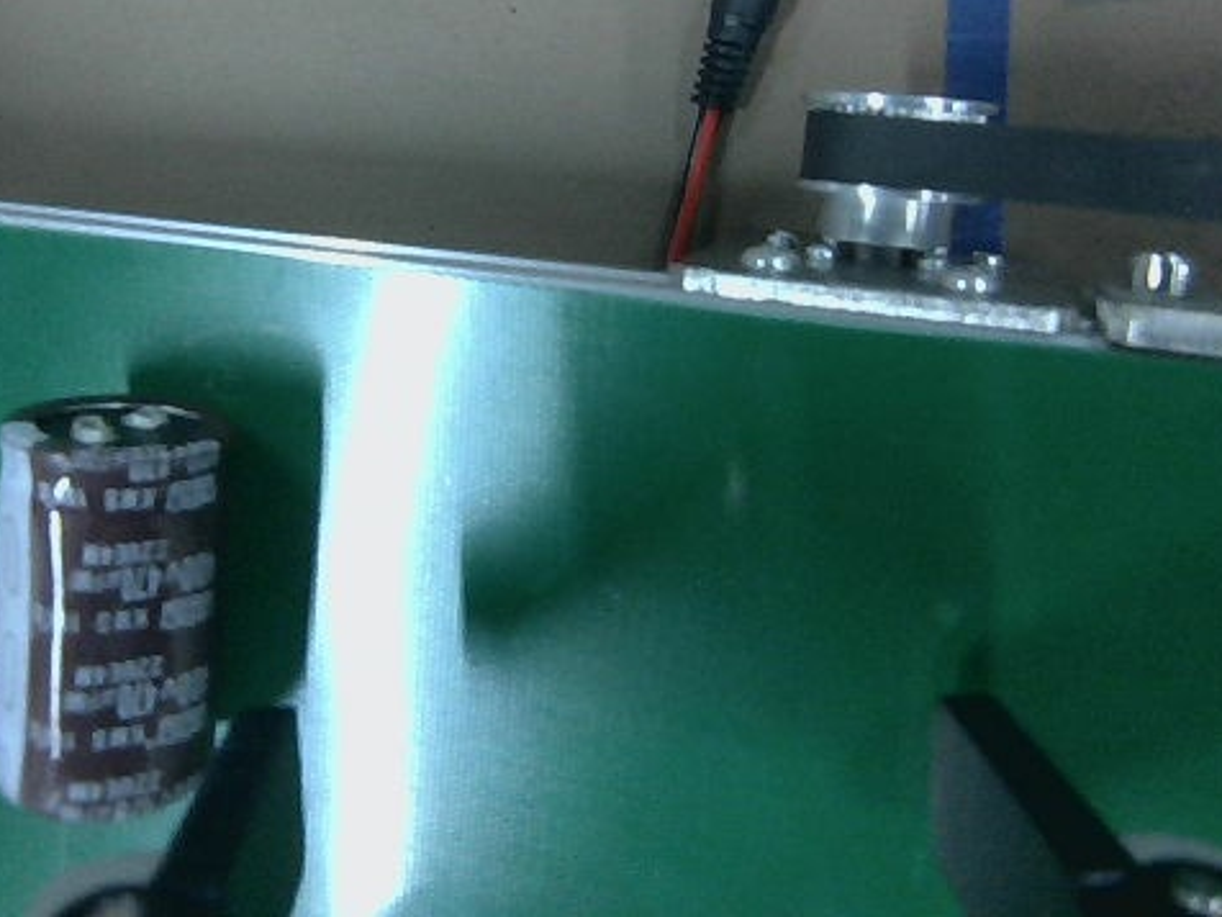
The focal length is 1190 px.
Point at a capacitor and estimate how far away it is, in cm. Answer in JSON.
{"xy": [109, 481], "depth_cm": 16.0}
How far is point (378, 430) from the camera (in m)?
0.170
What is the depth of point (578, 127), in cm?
22.5
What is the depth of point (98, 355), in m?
0.184
